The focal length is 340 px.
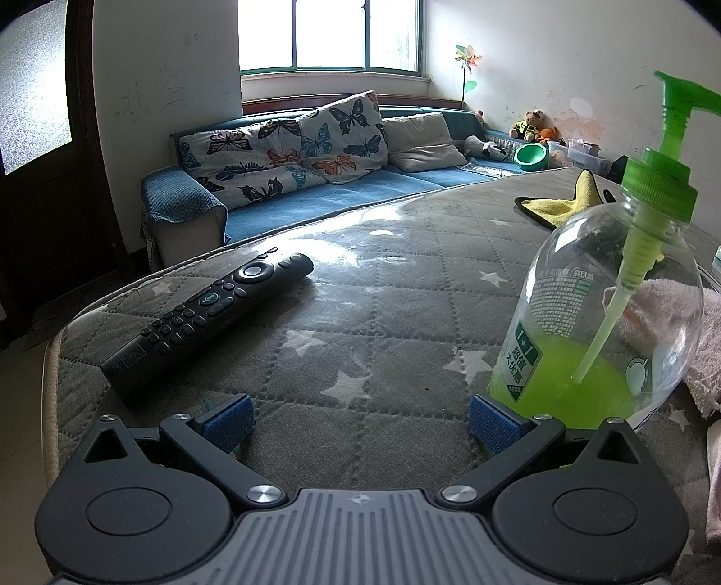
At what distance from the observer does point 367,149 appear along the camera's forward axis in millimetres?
1592

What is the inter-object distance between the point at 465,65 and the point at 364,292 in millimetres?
2847

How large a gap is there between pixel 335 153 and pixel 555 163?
4.710ft

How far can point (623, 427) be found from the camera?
72 mm

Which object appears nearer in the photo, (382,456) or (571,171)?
(382,456)

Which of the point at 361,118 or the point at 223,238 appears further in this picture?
the point at 361,118

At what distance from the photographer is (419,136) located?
5.781 ft

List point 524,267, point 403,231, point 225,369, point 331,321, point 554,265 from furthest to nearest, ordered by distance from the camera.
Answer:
1. point 403,231
2. point 524,267
3. point 331,321
4. point 225,369
5. point 554,265

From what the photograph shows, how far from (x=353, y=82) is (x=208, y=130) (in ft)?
4.851

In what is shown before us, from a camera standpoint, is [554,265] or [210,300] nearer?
[554,265]

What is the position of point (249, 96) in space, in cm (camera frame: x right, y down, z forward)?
(-75.1, -148.2, 179.0)

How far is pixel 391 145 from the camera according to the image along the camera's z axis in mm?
1696

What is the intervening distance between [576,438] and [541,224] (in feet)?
1.132

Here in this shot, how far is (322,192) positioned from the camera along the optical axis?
1306 millimetres

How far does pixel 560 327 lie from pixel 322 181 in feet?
4.849

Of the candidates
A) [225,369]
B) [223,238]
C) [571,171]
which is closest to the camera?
[225,369]

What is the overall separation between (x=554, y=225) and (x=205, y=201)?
2.742 ft

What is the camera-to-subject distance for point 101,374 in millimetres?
160

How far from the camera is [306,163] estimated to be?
56.29 inches

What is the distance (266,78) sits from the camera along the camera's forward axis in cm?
178.7

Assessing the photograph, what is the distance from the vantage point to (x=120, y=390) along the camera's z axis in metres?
0.137

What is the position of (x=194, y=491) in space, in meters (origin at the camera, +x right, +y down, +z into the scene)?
(-0.034, 0.035, 0.056)

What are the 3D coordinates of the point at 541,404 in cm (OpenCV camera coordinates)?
(6.8, 3.3, 11.2)
